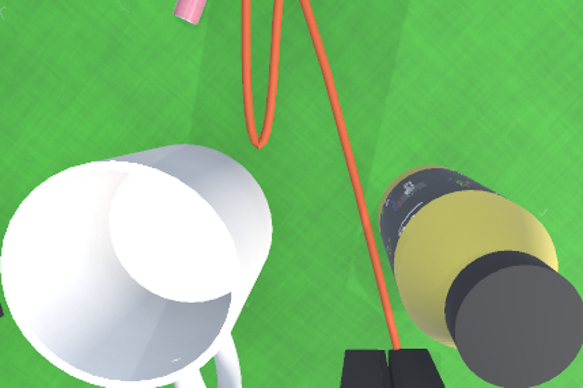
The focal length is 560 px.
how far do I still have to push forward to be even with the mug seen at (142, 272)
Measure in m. Close to 0.094 m.
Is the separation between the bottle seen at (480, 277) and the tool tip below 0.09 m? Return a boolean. True
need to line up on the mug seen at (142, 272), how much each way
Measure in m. 0.106 m left and 0.005 m up in the tool frame.
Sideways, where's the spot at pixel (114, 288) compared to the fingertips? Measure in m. Roughly 0.111 m left.
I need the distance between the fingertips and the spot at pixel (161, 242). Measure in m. It measures 0.136 m.
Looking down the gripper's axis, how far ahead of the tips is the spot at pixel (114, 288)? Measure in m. 0.076 m or so.
